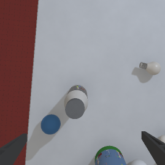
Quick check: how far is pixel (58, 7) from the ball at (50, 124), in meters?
approx 0.259 m
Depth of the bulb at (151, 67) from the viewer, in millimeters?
Close to 341 mm.
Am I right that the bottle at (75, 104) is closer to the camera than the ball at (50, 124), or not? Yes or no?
yes
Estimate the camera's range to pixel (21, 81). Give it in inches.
Depth: 38.9 in.
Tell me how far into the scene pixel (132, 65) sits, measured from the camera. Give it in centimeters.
It's 36.7 cm away.
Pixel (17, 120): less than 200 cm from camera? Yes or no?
yes
